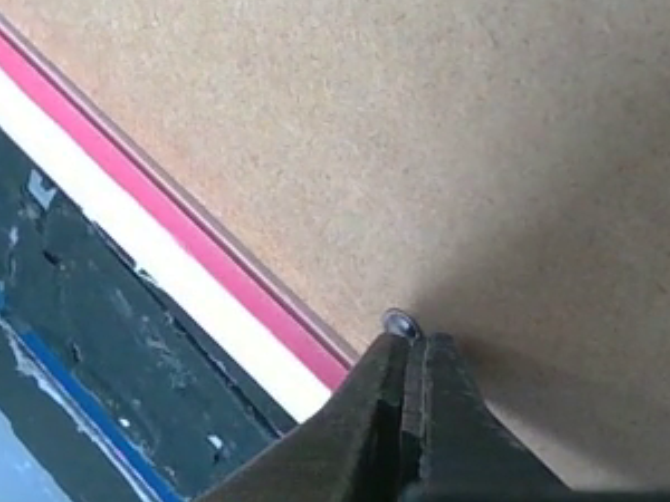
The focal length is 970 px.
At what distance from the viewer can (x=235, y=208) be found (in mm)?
172

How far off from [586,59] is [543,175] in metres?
0.018

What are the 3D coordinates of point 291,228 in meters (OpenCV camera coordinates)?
(-0.007, -0.004, 0.165)

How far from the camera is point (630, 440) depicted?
0.135 metres

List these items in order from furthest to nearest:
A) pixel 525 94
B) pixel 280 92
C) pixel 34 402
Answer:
pixel 34 402, pixel 280 92, pixel 525 94

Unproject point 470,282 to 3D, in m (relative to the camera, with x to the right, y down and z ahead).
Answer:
(0.020, 0.005, 0.142)

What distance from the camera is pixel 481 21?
0.117 meters

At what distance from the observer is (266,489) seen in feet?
0.281

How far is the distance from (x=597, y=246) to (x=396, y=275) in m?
0.039

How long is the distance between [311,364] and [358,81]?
0.054 meters

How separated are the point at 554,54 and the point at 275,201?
6.4 centimetres

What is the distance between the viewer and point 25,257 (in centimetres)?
26.7

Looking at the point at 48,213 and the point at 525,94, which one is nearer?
the point at 525,94

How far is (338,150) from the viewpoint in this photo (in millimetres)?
147

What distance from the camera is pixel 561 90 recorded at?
0.114m

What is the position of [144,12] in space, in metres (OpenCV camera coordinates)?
(-0.030, -0.039, 0.160)

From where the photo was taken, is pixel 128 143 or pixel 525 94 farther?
pixel 128 143

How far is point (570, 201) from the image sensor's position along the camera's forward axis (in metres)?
0.122

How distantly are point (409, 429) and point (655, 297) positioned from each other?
3.9cm

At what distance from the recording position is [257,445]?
0.234 metres

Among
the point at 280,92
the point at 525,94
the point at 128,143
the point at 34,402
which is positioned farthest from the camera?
the point at 34,402

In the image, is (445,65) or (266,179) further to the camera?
(266,179)

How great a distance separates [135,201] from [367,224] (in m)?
0.048
